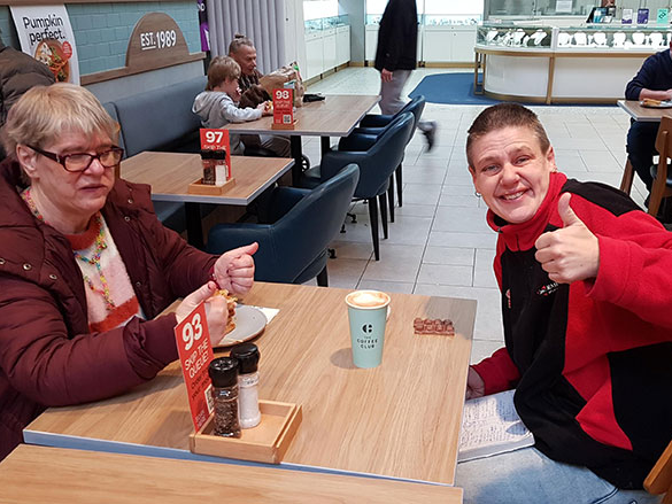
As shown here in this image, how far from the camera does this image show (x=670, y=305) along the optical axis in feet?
4.01

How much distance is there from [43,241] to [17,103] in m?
0.36

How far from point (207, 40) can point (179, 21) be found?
26.3 inches

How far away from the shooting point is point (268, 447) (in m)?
1.17

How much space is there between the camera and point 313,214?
2759 mm

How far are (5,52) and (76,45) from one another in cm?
135

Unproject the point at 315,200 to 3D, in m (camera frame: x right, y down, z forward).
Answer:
(-0.09, -0.22, 2.74)

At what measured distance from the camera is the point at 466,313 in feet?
5.72

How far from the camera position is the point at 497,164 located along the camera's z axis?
5.13 ft

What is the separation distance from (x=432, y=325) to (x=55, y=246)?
37.1 inches

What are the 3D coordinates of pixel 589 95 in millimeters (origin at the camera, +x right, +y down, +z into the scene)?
(3859, -2375, 10000)

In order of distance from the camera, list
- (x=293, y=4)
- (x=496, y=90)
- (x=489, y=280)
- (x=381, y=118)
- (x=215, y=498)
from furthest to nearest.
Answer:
(x=496, y=90) > (x=293, y=4) > (x=381, y=118) > (x=489, y=280) > (x=215, y=498)

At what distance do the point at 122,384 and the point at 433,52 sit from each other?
14688 mm

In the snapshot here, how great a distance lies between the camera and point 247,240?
2.83 meters

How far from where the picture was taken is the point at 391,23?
6766 millimetres

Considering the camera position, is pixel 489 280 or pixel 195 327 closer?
pixel 195 327

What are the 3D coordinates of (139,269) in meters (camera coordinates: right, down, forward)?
(-0.56, 0.05, 1.86)

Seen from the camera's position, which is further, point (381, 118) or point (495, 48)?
point (495, 48)

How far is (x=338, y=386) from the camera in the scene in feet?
4.71

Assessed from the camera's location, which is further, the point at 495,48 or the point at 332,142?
the point at 495,48

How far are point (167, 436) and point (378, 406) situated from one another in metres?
0.43

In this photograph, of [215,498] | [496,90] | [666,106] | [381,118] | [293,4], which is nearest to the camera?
[215,498]

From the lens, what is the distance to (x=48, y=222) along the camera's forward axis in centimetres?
165
